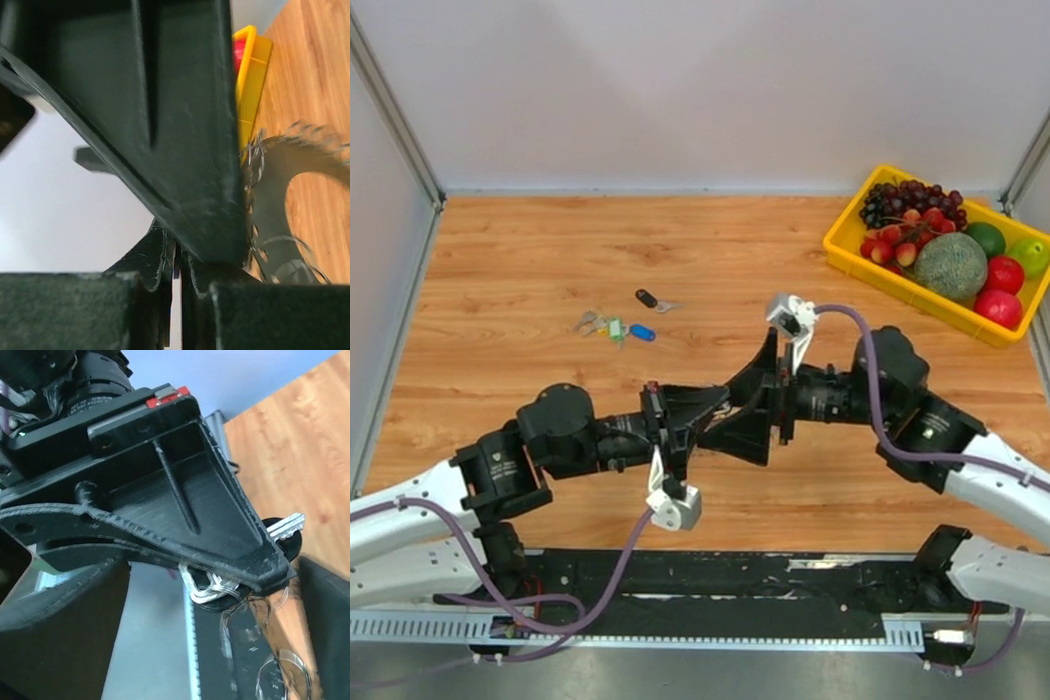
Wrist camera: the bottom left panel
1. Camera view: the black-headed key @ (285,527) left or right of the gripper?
Right
